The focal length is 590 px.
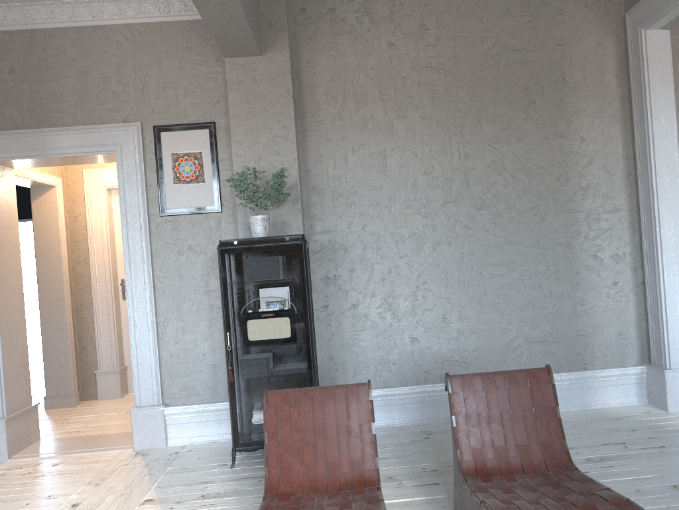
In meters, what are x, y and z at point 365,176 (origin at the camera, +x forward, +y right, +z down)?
(4.44, 0.00, -0.59)

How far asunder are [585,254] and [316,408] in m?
2.74

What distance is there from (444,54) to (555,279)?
191 centimetres

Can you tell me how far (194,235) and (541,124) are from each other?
2.76 meters

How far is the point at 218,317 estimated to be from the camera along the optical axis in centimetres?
439

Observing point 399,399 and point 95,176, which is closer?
point 399,399

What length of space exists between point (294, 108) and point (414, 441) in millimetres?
2515

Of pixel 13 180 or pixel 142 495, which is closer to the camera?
pixel 142 495

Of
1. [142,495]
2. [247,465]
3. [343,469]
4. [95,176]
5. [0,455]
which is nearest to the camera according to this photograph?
[343,469]

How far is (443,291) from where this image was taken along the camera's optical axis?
4.47 m

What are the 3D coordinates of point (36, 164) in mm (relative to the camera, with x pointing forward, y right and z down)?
(4562, -2549, -703)

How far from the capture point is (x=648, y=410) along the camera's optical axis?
4.33m

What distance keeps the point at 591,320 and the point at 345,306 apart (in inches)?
74.8

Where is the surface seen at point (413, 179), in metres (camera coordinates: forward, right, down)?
(4.46, 0.37, -0.57)

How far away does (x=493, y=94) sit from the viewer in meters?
4.49

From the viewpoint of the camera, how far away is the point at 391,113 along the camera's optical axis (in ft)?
14.6

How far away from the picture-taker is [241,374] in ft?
12.4

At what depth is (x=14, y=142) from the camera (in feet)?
14.1

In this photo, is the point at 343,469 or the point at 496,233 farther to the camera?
the point at 496,233

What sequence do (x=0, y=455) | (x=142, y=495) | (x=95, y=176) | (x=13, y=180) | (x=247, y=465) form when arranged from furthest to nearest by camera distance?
(x=95, y=176)
(x=13, y=180)
(x=0, y=455)
(x=247, y=465)
(x=142, y=495)

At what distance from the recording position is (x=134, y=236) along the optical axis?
4.34 meters

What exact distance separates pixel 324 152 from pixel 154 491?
2551mm

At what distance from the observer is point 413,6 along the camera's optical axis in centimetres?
446
